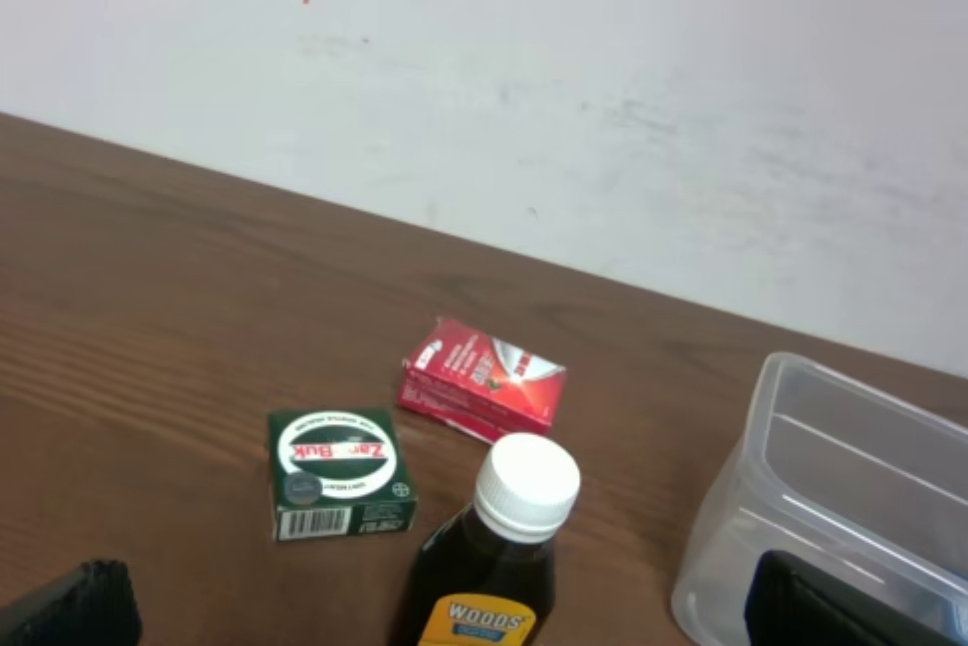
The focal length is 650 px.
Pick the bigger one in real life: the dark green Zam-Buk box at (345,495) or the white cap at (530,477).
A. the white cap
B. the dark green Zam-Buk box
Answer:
B
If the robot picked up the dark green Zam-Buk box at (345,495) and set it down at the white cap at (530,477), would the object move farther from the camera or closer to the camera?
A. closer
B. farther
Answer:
A
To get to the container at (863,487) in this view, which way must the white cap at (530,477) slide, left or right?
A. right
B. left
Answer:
A
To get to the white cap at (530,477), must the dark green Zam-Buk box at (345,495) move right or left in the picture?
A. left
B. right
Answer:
B
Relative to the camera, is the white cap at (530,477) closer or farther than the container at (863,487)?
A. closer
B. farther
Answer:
A
